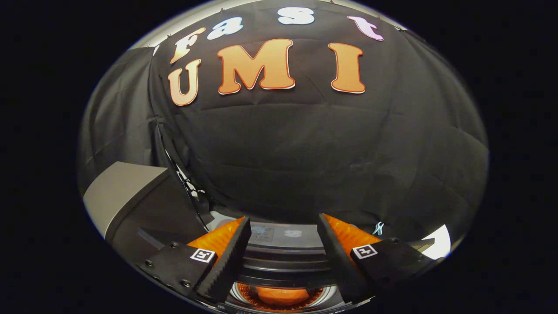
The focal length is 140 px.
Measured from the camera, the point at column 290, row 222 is 100.2 centimeters away.
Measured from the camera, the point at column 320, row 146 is 64.9 centimeters away.
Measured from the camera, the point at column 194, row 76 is 52.3 centimeters away.
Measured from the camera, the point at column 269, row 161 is 73.2 centimeters away.
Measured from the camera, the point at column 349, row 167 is 68.3 centimeters away.
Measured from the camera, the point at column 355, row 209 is 83.1 centimeters away.
